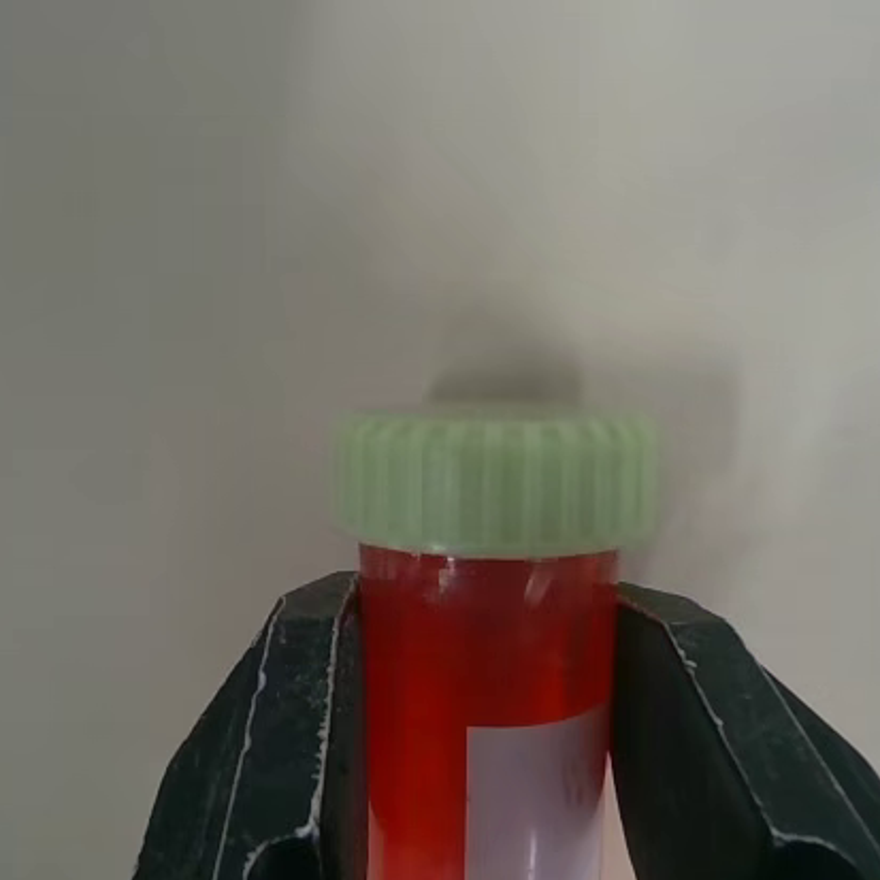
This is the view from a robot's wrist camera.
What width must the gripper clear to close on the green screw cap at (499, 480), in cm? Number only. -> 1.4
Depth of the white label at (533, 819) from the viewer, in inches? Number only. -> 3.3
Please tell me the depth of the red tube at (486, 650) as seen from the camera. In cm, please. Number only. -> 8.1
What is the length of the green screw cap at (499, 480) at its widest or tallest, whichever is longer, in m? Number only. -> 0.032
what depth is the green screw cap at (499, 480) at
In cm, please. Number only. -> 7.6
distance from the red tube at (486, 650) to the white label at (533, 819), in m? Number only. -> 0.019
